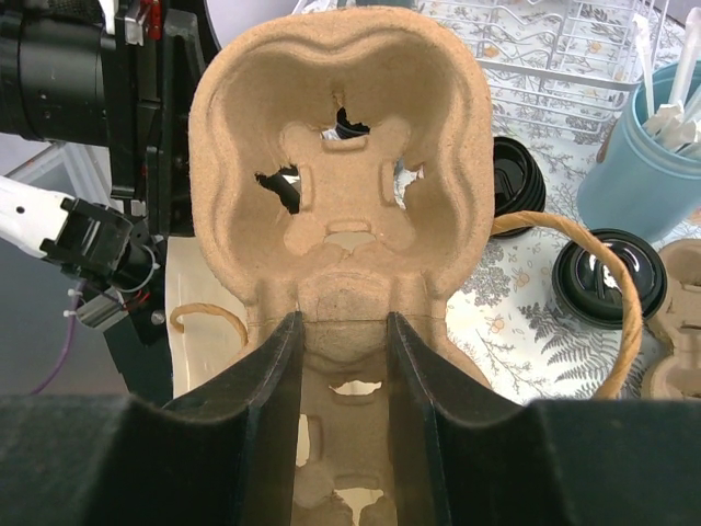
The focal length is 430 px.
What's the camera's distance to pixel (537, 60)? 57.4 cm.
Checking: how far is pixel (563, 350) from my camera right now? 44.3 cm.
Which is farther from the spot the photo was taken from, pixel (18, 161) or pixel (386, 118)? Pixel (18, 161).
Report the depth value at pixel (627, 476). 3.0 cm.
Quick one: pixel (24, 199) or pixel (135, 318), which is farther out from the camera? Pixel (135, 318).
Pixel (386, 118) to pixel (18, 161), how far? 75.5 cm.
